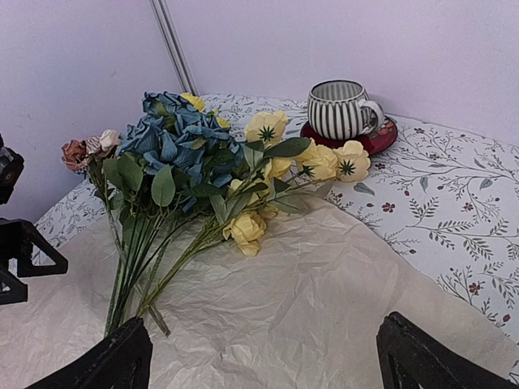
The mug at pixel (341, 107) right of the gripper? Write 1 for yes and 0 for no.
1
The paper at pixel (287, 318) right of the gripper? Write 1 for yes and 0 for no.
1
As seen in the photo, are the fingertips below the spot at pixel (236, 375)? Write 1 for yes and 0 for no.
0.
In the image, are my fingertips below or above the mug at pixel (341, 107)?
In the image, the fingertips are below the mug at pixel (341, 107).
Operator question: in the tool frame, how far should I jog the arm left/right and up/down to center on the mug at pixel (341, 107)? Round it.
The sideways and vertical offset from the gripper's axis to the mug at pixel (341, 107) is 11 centimetres right and 4 centimetres up.
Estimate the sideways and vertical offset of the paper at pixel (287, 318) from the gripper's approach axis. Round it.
It's 2 centimetres right and 12 centimetres down in the gripper's frame.
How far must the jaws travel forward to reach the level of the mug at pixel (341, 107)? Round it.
Around 32 centimetres to go.
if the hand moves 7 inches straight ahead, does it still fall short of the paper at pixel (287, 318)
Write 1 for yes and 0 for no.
0
